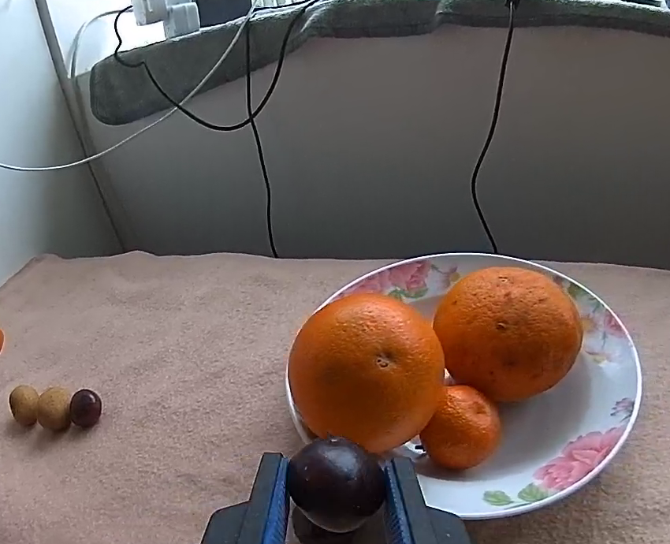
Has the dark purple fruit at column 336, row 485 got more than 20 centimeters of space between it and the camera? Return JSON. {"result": false}
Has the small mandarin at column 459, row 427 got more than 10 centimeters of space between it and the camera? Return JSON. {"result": true}
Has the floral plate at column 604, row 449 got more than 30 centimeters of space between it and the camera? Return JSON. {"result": false}
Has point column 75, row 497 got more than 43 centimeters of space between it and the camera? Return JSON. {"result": false}
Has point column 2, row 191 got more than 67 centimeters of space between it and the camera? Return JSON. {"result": false}
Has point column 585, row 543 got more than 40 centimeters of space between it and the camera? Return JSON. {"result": false}
